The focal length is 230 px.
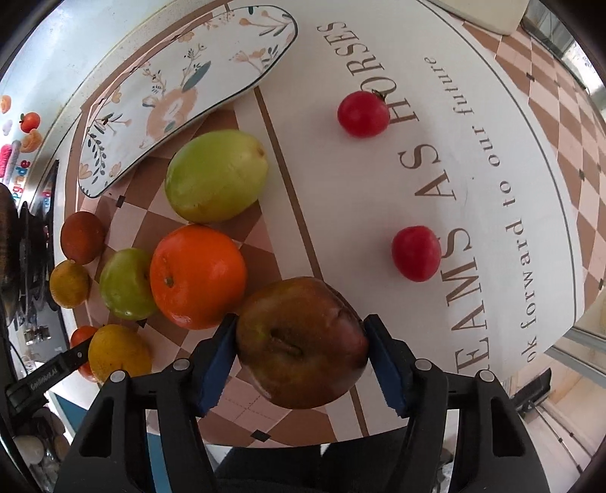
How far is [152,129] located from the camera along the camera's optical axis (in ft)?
0.539

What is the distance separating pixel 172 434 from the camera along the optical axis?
41 millimetres

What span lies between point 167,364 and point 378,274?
0.618 feet

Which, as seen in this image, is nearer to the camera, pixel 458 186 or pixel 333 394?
pixel 333 394

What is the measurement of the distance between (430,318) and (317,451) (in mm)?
138

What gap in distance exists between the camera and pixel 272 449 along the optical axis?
149 mm

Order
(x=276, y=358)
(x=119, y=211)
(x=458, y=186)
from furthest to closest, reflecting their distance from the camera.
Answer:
1. (x=119, y=211)
2. (x=458, y=186)
3. (x=276, y=358)

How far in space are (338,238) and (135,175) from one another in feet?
0.655

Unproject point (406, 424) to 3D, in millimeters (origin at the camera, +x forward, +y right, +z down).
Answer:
(130, 79, 126)

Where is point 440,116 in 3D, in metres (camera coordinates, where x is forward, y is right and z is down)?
(0.125, 0.101, -0.102)

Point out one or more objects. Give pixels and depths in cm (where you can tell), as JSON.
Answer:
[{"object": "floral plate", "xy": [181, 94], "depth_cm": 15.9}, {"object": "green apple", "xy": [125, 283], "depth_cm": 12.5}, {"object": "beige box", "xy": [488, 11]}, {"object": "green pear", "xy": [215, 175], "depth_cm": 10.6}, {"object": "brown-red apple", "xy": [300, 341], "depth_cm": 9.1}]

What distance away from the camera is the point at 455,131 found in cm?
12.3

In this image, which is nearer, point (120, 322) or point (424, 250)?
point (424, 250)

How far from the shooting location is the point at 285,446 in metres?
0.147

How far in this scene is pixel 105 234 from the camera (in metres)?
0.186

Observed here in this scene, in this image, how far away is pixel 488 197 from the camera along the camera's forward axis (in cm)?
11.9

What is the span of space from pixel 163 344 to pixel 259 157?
17.0 cm

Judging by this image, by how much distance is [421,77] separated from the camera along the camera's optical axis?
0.126 metres
